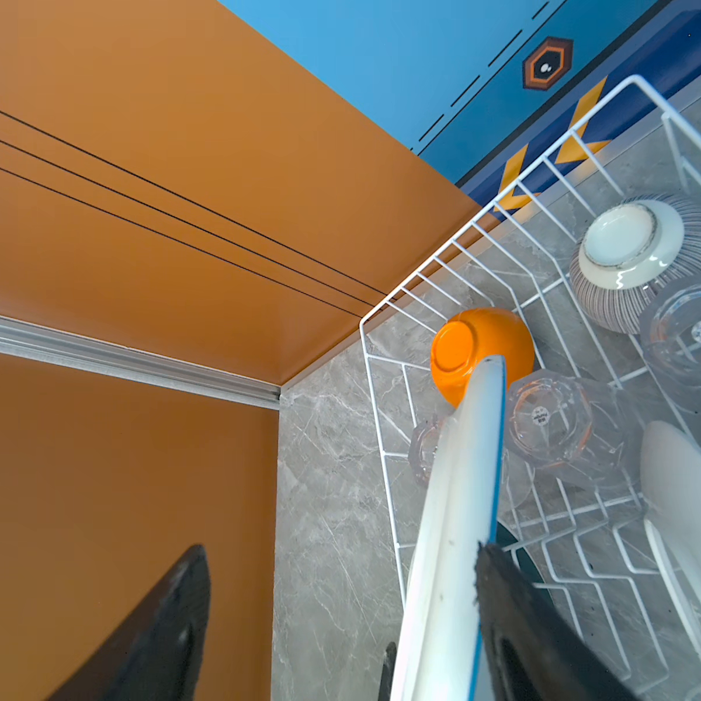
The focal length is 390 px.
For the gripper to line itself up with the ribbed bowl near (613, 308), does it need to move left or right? right
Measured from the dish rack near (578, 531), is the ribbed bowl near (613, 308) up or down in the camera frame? up
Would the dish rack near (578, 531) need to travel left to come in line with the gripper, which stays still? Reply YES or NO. YES
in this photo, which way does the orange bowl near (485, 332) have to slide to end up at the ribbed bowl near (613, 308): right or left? right
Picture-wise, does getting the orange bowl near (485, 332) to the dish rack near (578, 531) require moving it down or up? down
